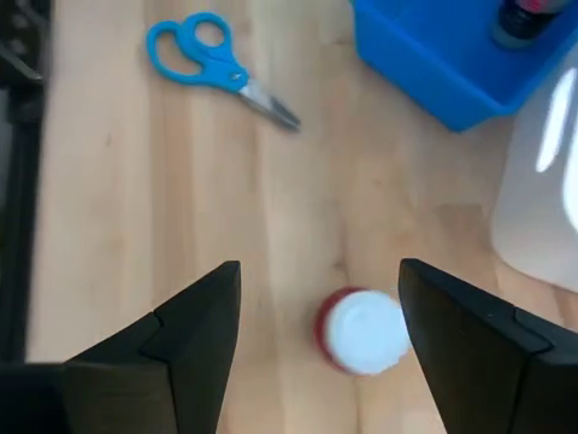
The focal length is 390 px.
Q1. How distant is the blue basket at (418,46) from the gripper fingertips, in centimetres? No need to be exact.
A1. 16

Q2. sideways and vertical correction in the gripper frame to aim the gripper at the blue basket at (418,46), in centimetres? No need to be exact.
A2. right: 6, then up: 7

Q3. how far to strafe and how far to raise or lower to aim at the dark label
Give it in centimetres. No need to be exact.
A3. right: 14, then up: 8

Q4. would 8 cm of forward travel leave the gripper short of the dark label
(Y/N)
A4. Y

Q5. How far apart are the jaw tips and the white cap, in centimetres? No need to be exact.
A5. 3

